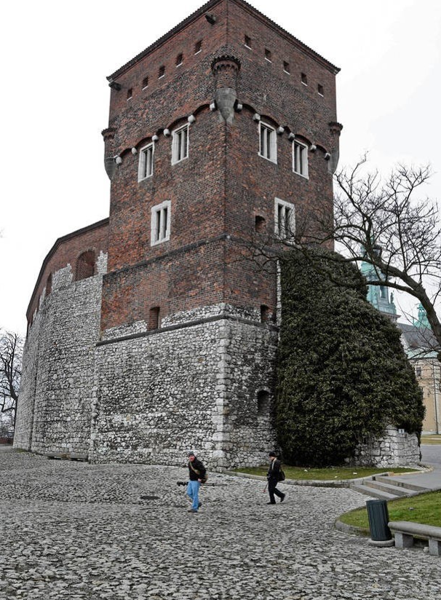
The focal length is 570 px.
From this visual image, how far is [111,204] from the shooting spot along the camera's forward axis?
27.2 meters

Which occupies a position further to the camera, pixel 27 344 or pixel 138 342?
pixel 27 344

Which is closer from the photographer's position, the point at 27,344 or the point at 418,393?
the point at 418,393

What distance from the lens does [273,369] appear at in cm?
2160

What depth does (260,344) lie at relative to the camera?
70.1 feet

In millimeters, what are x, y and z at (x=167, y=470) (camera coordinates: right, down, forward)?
(-1770, 5701, 19215)

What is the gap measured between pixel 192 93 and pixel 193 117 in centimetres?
123

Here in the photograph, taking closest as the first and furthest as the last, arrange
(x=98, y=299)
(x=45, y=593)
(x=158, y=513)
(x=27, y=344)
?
(x=45, y=593)
(x=158, y=513)
(x=98, y=299)
(x=27, y=344)

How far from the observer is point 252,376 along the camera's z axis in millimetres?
20759

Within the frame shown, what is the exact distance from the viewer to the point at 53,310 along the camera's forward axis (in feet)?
102

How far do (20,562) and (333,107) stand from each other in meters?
25.7

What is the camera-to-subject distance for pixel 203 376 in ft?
66.4

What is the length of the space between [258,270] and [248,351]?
11.0ft

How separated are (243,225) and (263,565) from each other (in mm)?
16094

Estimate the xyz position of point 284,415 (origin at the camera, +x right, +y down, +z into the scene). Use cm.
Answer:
(224, 407, 2019)

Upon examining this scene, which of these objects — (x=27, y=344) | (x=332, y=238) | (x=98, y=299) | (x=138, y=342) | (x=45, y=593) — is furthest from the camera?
(x=27, y=344)

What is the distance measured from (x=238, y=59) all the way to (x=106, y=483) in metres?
16.9

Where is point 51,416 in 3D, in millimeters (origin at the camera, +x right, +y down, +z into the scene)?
(-8379, 5784, 28348)

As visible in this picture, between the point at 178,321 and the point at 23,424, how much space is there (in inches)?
880

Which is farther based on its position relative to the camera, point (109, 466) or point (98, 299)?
point (98, 299)

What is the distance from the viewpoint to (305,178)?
84.0ft

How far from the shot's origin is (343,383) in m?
19.7

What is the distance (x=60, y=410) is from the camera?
27.8 metres
